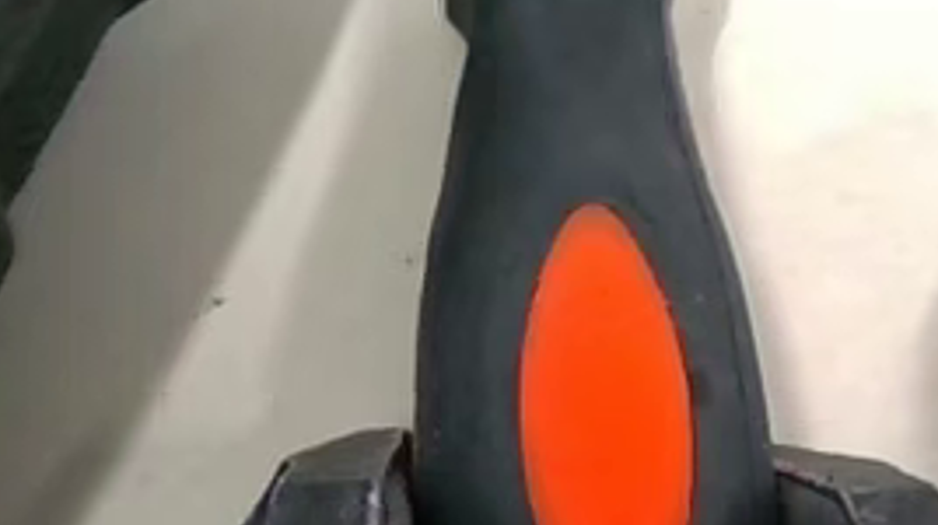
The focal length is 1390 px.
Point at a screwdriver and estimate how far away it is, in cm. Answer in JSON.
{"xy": [593, 481], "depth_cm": 9.2}
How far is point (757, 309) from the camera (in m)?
0.114
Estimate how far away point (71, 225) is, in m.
0.119
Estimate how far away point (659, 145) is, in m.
0.112
